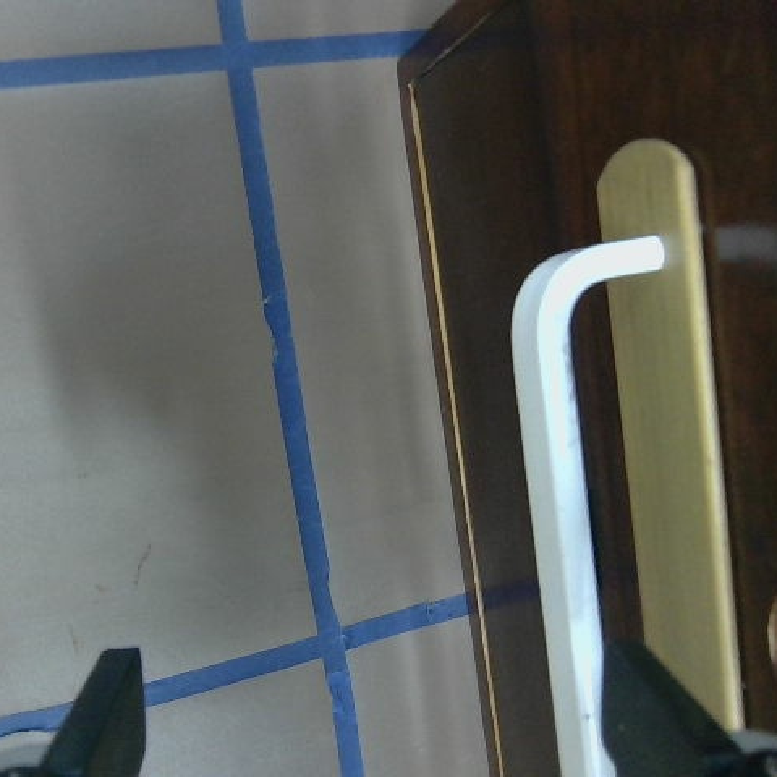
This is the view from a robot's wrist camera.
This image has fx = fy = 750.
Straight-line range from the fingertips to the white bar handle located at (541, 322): 8.0 cm.
